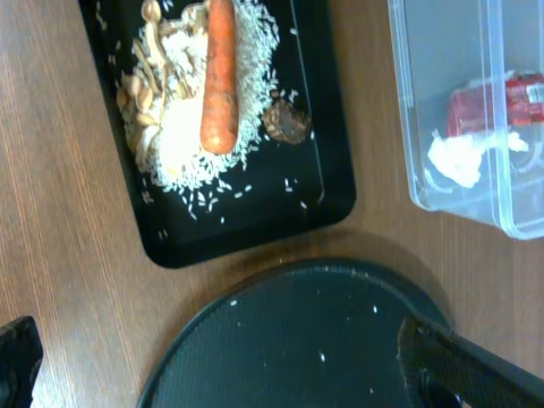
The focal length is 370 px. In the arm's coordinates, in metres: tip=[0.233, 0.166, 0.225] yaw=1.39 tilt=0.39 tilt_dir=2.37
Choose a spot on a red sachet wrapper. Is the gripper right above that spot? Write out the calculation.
Red sachet wrapper: pixel (529, 100)
Spot straight below the gripper: (160, 209)
Error right in the picture ≈ 0.355 m
Error up in the picture ≈ 0.105 m
Picture right, in the arm's axes = (cos(yaw), sin(yaw)) = (cos(1.39), sin(1.39)) = (0.180, 0.984)
Picture up, in the arm's axes = (-sin(yaw), cos(yaw)) = (-0.984, 0.180)
Move = error right × picture right + error up × picture up = 0.355 × (0.180, 0.984) + 0.105 × (-0.984, 0.180) = (-0.039, 0.368) m
New position = tip + move = (0.233, 0.166) + (-0.039, 0.368) = (0.194, 0.534) m
Length of the move = √((-0.039)² + 0.368²) = 0.370 m
Lined up (within 0.02 m)? 0.370 ≥ 0.02, so no
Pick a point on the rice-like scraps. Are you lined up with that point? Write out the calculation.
Rice-like scraps: pixel (187, 153)
Spot straight below the gripper: (160, 209)
Error right in the picture ≈ 0.023 m
Error up in the picture ≈ 0.048 m
Picture right, in the arm's axes = (cos(yaw), sin(yaw)) = (cos(1.39), sin(1.39)) = (0.180, 0.984)
Picture up, in the arm's axes = (-sin(yaw), cos(yaw)) = (-0.984, 0.180)
Move = error right × picture right + error up × picture up = 0.023 × (0.180, 0.984) + 0.048 × (-0.984, 0.180) = (-0.043, 0.031) m
New position = tip + move = (0.233, 0.166) + (-0.043, 0.031) = (0.190, 0.197) m
Length of the move = √((-0.043)² + 0.031²) = 0.053 m
Lined up (within 0.02 m)? 0.053 ≥ 0.02, so no
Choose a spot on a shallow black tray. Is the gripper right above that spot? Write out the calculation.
Shallow black tray: pixel (313, 194)
Spot straight below the gripper: (160, 209)
Error right in the picture ≈ 0.143 m
Error up in the picture ≈ 0.011 m
Picture right, in the arm's axes = (cos(yaw), sin(yaw)) = (cos(1.39), sin(1.39)) = (0.180, 0.984)
Picture up, in the arm's axes = (-sin(yaw), cos(yaw)) = (-0.984, 0.180)
Move = error right × picture right + error up × picture up = 0.143 × (0.180, 0.984) + 0.011 × (-0.984, 0.180) = (0.015, 0.143) m
New position = tip + move = (0.233, 0.166) + (0.015, 0.143) = (0.248, 0.309) m
Length of the move = √(0.015² + 0.143²) = 0.144 m
Lined up (within 0.02 m)? 0.144 ≥ 0.02, so no
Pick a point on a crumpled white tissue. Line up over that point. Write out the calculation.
Crumpled white tissue: pixel (466, 158)
Spot straight below the gripper: (160, 209)
Error right in the picture ≈ 0.266 m
Error up in the picture ≈ 0.048 m
Picture right, in the arm's axes = (cos(yaw), sin(yaw)) = (cos(1.39), sin(1.39)) = (0.180, 0.984)
Picture up, in the arm's axes = (-sin(yaw), cos(yaw)) = (-0.984, 0.180)
Move = error right × picture right + error up × picture up = 0.266 × (0.180, 0.984) + 0.048 × (-0.984, 0.180) = (0.001, 0.270) m
New position = tip + move = (0.233, 0.166) + (0.001, 0.270) = (0.234, 0.436) m
Length of the move = √(0.001² + 0.270²) = 0.270 m
Lined up before moving (within 0.02 m)? 0.270 ≥ 0.02, so no
